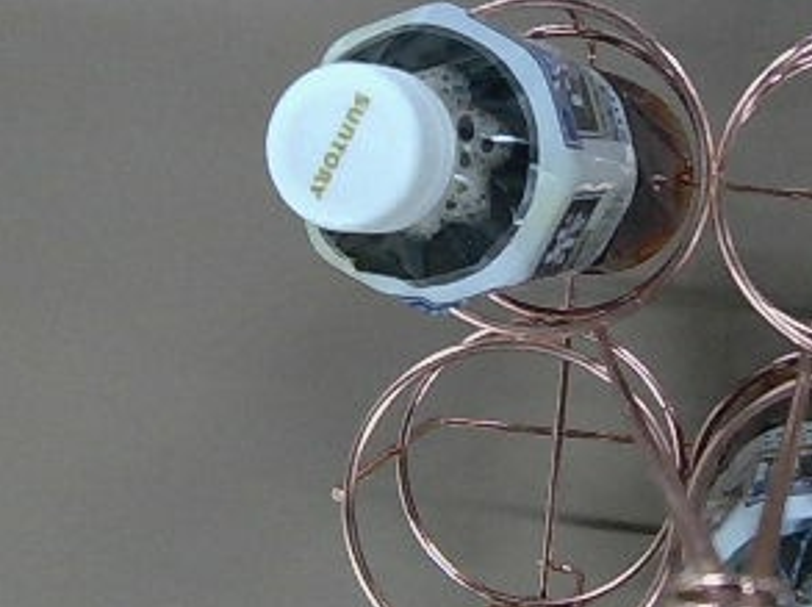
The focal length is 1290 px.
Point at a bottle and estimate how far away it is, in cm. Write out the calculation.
Pixel: (453, 162)
Opposite edges: (419, 304), (531, 41)
Size in pixels = sqrt((531 - 419)^2 + (304 - 41)^2) = 286 px
Real size ≈ 6.3 cm
Depth = focal length * real size / size in pixels = 1290 * 6.3 / 286 = 28.4 cm
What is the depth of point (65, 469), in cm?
51.8
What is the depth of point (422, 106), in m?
0.251
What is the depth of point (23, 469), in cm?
52.0
